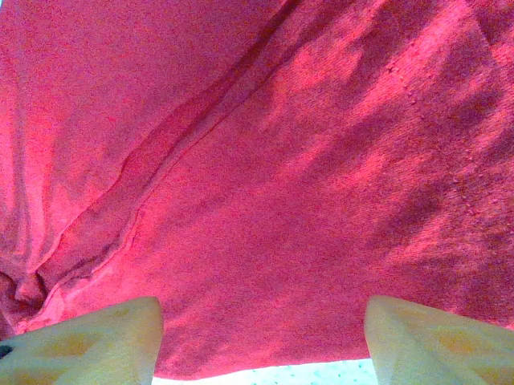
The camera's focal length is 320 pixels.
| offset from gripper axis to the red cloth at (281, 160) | 0.7 centimeters right; 3.1 centimeters up. |
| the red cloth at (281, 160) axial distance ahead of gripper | 4.4 centimeters. |
